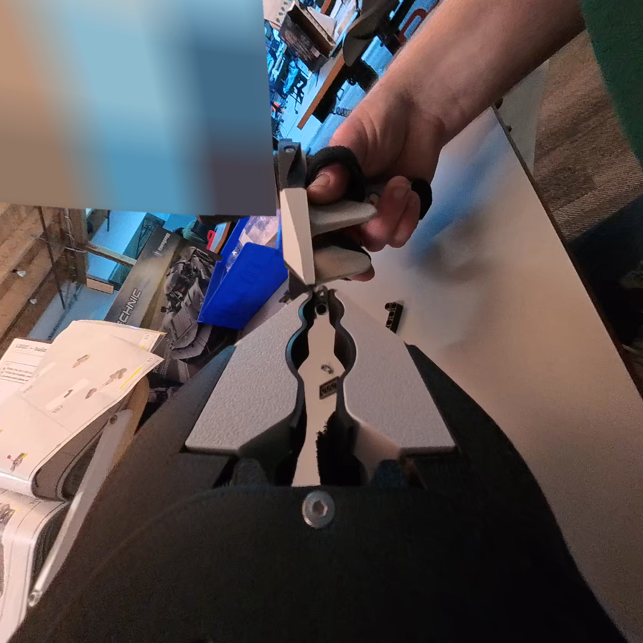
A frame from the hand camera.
nearer of the spot at pixel (32, 593) and the table at (487, 382)	table at (487, 382)
the spot at pixel (591, 124) depth (m)	0.876
3D distance between the table at (487, 382) and the spot at pixel (350, 201) (m)	0.144
nearest to cam (the spot at pixel (342, 445)|the spot at pixel (20, 606))	spot at pixel (342, 445)
the spot at pixel (7, 334) z-depth (m)	5.000
dist the spot at pixel (591, 124) to the spot at pixel (20, 606) (m)	1.644
